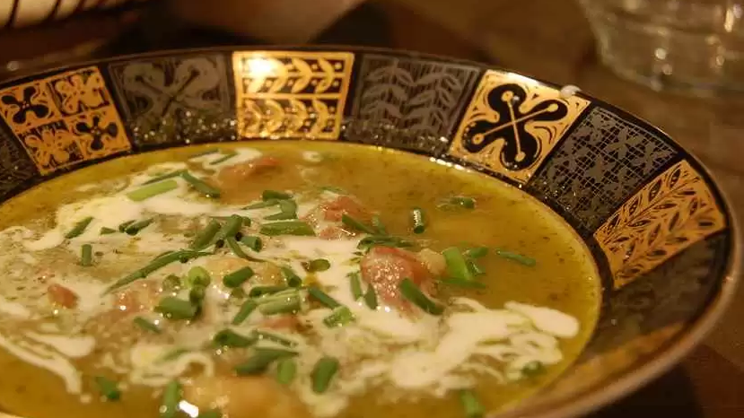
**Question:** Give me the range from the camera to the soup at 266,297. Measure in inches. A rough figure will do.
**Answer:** roughly 13 inches

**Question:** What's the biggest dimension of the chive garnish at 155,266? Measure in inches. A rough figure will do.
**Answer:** roughly 1 inch

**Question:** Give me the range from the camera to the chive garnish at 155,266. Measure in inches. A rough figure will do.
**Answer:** roughly 14 inches

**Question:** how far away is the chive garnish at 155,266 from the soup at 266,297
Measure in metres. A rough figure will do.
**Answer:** roughly 0.03 metres

